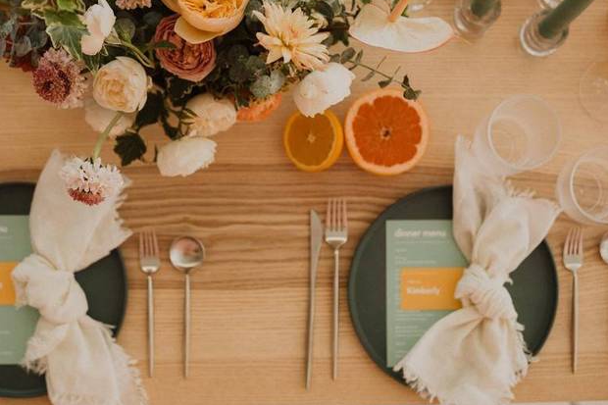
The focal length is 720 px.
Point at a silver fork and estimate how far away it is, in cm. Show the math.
Location: (335, 241)
Edges: (333, 379), (337, 198)
Size in pixels = sqrt((337 - 333)^2 + (379 - 198)^2) = 181 px
Physical size ≈ 22.4 cm
Depth = focal length * physical size / size in pixels = 720 * 22.4 / 181 = 89.1 cm
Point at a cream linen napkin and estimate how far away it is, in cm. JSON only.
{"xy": [487, 310], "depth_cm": 85.8}
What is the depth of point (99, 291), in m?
0.89
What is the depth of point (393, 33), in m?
0.74
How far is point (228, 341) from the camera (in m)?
0.90
